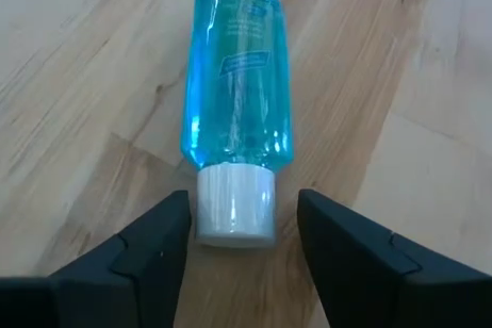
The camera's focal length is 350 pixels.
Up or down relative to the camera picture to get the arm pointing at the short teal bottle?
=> up
